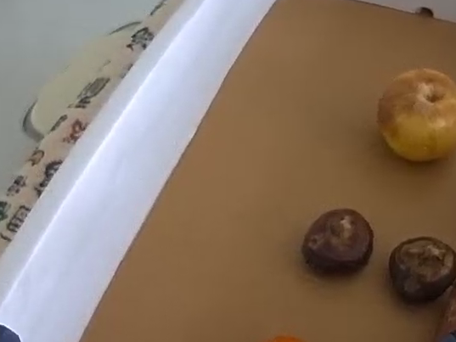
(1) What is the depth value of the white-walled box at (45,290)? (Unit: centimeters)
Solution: 23.7 centimeters.
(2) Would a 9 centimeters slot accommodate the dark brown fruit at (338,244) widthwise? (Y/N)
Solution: Y.
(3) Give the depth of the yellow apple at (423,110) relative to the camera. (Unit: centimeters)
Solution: 32.1 centimeters.
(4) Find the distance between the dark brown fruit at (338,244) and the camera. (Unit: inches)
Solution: 11.7 inches.
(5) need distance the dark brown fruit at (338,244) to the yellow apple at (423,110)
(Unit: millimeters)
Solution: 107 millimeters.
